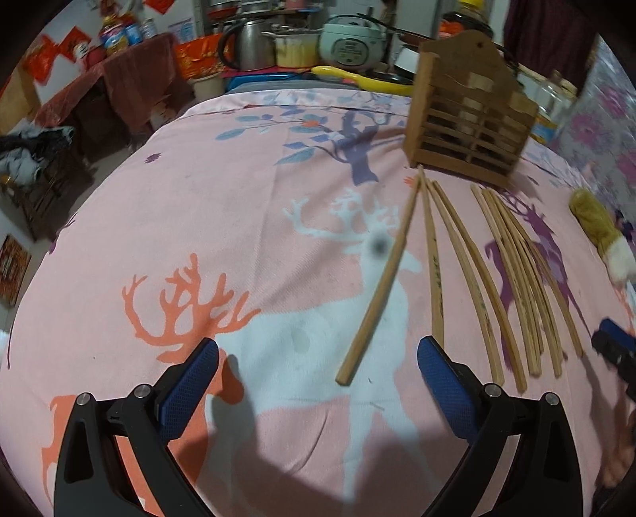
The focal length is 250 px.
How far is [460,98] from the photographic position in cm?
17.0

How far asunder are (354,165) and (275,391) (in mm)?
212

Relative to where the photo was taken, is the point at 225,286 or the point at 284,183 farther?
the point at 284,183

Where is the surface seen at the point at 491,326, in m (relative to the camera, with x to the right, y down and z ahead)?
(0.118, 0.038, 0.135)

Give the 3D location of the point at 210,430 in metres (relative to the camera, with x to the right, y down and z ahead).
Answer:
(-0.055, 0.080, 0.095)

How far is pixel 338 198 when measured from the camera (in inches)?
7.70

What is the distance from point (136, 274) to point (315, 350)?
0.14m

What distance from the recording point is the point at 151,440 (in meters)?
0.04

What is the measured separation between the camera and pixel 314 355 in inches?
4.87

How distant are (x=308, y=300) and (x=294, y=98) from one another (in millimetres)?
397

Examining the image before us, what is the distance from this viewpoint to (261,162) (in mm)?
227

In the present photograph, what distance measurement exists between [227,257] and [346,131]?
0.23 m

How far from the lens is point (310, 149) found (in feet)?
0.79

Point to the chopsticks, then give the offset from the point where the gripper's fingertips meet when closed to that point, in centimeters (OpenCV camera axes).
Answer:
(488,284), offset (12.9, -2.5, 2.3)

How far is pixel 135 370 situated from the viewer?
107 mm

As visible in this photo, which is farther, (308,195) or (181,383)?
(308,195)

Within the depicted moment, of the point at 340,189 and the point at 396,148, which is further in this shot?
the point at 396,148

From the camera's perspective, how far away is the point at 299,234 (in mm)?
171
